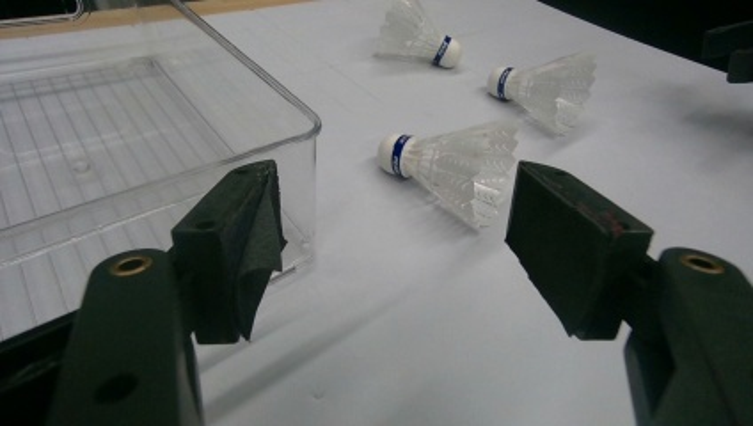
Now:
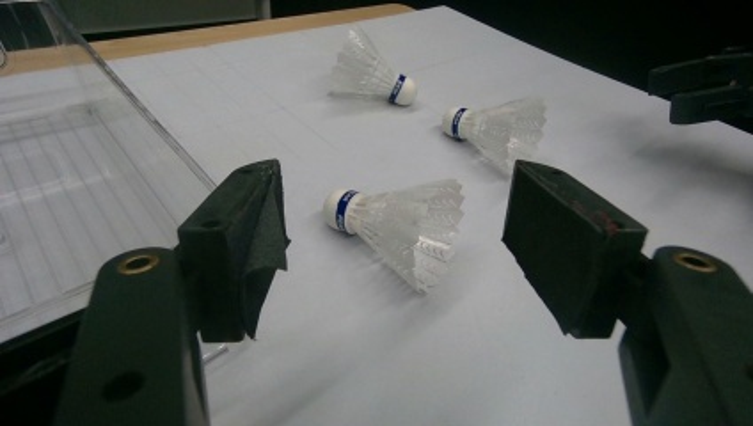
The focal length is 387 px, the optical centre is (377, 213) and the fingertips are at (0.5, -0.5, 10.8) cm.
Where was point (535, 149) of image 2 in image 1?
[582, 110]
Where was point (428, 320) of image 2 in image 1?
[482, 256]
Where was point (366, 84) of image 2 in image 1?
[411, 46]
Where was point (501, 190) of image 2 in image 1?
[546, 149]
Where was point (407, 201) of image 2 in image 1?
[460, 146]
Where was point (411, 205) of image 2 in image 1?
[463, 150]
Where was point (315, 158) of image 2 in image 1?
[364, 112]
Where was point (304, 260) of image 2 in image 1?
[361, 198]
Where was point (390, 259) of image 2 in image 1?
[443, 200]
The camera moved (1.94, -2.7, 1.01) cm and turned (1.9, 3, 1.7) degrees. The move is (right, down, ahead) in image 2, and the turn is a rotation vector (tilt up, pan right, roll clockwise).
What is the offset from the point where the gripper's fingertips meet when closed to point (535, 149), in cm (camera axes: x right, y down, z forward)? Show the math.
Match in image 1: (582, 110)
Lens distortion: small
Corrected for the turn = (582, 110) rotated by (-1.9, -3, -1.7) degrees = (552, 121)
Disparity in y = 121 - 149 = -28 px
Pixels from centre = 121 - 213 = -92 px
Depth = (focal length * move down - pixels from centre * move ahead) / disparity = (387 * (-2.7) - (-92) * 1.01) / (-28) = (-1044.9 - (-92.92)) / (-28) = -951.98 / (-28) = 34.0 cm
Right of the camera = (x - centre x) * depth / focal length = (535 - 377) * 34.0 / 387 = 13.9 cm
Down from the camera = (y - centre y) * depth / focal length = (149 - 213) * 34.0 / 387 = -5.6 cm
Offset = (right, down, depth) - fingertips = (13.9, -5.6, 34.0) - (0.5, -0.5, 10.8) = (13.4, -5.1, 23.2) cm
Is that point where the fingertips would close? no
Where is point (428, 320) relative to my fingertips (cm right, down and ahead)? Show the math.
Match in image 1: (482, 256)
Lens distortion: small
Corrected for the turn = (482, 256) rotated by (-1.9, -3, -1.7) degrees = (462, 266)
Disparity in y = 266 - 320 = -54 px
Pixels from centre = 266 - 213 = 53 px
Depth = (focal length * move down - pixels from centre * move ahead) / disparity = (387 * (-2.7) - 53 * 1.01) / (-54) = (-1044.9 - 53.53) / (-54) = -1098.43 / (-54) = 20.3 cm
Right of the camera = (x - centre x) * depth / focal length = (428 - 377) * 20.3 / 387 = 2.7 cm
Down from the camera = (y - centre y) * depth / focal length = (320 - 213) * 20.3 / 387 = 5.6 cm
Offset = (right, down, depth) - fingertips = (2.7, 5.6, 20.3) - (0.5, -0.5, 10.8) = (2.2, 6.1, 9.5) cm
Is that point where the fingertips would close? no
